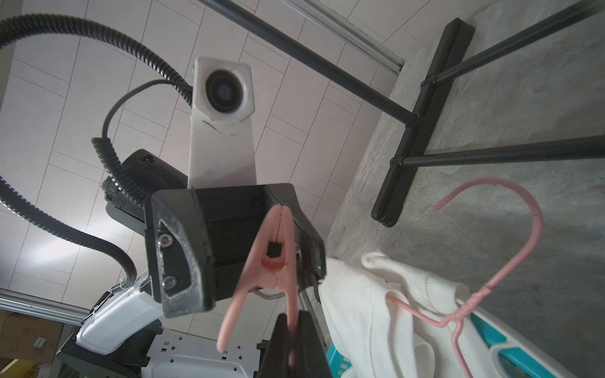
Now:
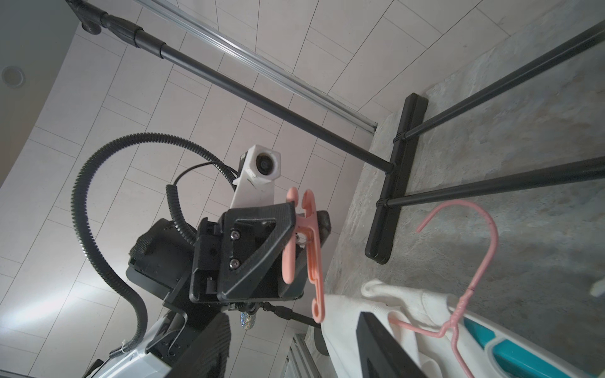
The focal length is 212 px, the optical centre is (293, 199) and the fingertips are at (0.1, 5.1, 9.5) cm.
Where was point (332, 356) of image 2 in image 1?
[325, 313]
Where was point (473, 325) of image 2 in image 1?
[481, 322]
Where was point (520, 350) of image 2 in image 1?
[529, 360]
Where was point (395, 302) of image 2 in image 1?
[396, 278]
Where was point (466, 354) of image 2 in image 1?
[466, 348]
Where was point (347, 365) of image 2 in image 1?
[339, 329]
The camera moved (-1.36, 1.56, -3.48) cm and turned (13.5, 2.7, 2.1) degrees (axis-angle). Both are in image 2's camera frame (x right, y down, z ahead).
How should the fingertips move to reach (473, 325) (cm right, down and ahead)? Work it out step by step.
In image 1: (481, 322)
Lens distortion: small
With the camera's turn undone = (481, 322) rotated by (-13.5, -2.7, -2.1) degrees = (502, 384)
Shift in y = 384 - 325 = 59 px
Pixels from centre = 384 - 199 = 185 px
Depth = (focal length · move down - pixels from centre · move ahead) / shift = (212 · 1.56 - 185 · (-3.48)) / 59 = (330.72 - (-643.8)) / 59 = 974.52 / 59 = 16.5 cm
Right of the camera ≈ 14.1 cm
Down from the camera ≈ 9.1 cm
Offset = (right, down, depth) - fingertips = (14.1, 9.1, 16.5) - (0.1, 5.1, 9.5) = (14.0, 4.0, 7.0) cm
Between the fingers? no
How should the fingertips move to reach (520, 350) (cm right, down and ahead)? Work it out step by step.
In image 1: (529, 360)
Lens distortion: small
With the camera's turn undone = (529, 360) rotated by (-13.5, -2.7, -2.1) degrees = (567, 433)
Shift in y = 433 - 350 = 83 px
Pixels from centre = 433 - 199 = 234 px
Depth = (focal length · move down - pixels from centre · move ahead) / shift = (212 · 1.56 - 234 · (-3.48)) / 83 = (330.72 - (-814.32)) / 83 = 1145.04 / 83 = 13.8 cm
Right of the camera ≈ 14.9 cm
Down from the camera ≈ 9.2 cm
Offset = (right, down, depth) - fingertips = (14.9, 9.2, 13.8) - (0.1, 5.1, 9.5) = (14.8, 4.1, 4.3) cm
Between the fingers? no
